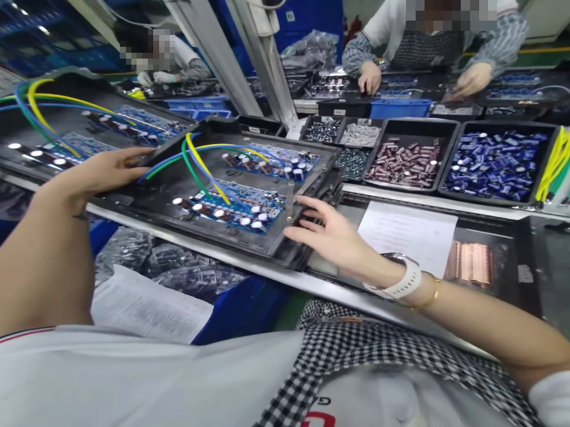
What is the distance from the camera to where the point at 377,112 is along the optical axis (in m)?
0.53

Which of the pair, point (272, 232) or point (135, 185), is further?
point (135, 185)

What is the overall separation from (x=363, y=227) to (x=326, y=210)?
0.958 feet

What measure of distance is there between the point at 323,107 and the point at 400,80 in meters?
0.49

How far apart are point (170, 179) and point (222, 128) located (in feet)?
0.61

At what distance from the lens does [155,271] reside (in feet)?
1.98

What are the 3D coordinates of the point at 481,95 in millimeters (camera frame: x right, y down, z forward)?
(703, -561, 558)

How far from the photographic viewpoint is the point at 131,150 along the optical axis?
0.34 metres

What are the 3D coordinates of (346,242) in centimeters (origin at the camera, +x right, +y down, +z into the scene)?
(6.4, 3.9, 18.1)

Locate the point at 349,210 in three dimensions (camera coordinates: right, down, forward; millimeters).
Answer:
(208, -13, 565)

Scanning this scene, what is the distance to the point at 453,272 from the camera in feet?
1.21

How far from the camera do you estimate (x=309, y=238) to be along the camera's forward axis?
0.650 feet

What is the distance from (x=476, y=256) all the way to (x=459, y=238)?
2.70 inches

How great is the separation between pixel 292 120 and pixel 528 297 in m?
0.84

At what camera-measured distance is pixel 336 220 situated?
210mm

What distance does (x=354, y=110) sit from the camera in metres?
0.58

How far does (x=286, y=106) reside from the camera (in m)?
0.62

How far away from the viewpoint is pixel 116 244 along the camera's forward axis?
2.147ft

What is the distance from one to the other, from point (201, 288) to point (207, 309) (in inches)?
2.75
